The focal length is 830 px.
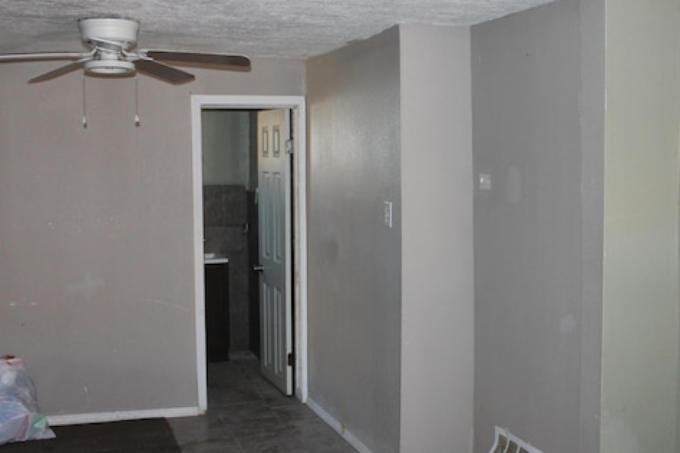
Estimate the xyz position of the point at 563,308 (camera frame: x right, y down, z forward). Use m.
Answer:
(0.92, 0.34, 3.40)

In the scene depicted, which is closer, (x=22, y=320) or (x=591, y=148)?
(x=591, y=148)

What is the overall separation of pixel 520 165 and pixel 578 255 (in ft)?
1.87

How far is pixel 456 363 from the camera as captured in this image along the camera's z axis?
417 centimetres

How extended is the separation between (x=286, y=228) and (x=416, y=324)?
5.64 ft

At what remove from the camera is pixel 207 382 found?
601 centimetres

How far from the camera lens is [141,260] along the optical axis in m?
5.24

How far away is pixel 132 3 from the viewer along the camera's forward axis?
132 inches

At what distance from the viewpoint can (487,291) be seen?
158 inches

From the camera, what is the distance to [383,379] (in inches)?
170

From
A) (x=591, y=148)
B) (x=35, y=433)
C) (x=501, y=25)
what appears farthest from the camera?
(x=35, y=433)

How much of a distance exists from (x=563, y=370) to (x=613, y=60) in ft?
4.19

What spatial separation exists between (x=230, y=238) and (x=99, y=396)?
195cm

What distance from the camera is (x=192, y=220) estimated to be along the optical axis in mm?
5298

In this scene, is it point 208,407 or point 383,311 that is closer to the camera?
point 383,311

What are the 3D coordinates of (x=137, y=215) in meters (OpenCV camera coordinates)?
(-1.26, -0.07, 5.21)

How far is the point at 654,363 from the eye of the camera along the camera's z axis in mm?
3218

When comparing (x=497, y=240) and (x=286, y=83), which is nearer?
(x=497, y=240)

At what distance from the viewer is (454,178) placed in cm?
408

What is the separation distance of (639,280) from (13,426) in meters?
3.55

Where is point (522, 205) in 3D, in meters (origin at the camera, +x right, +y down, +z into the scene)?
(0.82, -0.09, 3.67)

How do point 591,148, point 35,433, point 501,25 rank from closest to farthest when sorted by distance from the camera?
point 591,148 → point 501,25 → point 35,433

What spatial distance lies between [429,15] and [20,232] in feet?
9.38
